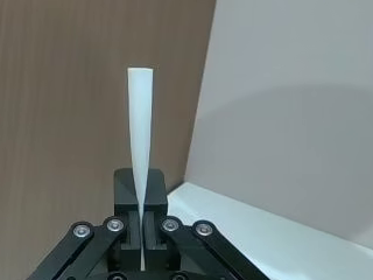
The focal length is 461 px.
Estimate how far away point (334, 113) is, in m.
0.691
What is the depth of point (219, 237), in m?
0.154
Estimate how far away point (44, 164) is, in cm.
46.0
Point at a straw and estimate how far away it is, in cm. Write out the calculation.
Pixel: (139, 140)
Opposite edges: (140, 68), (140, 220)
Size in pixels = 220 − 68 = 152 px
Physical size ≈ 5.5 cm
Distance = focal length × physical size / size in pixels = 461 × 5.5 / 152 = 16.7 cm
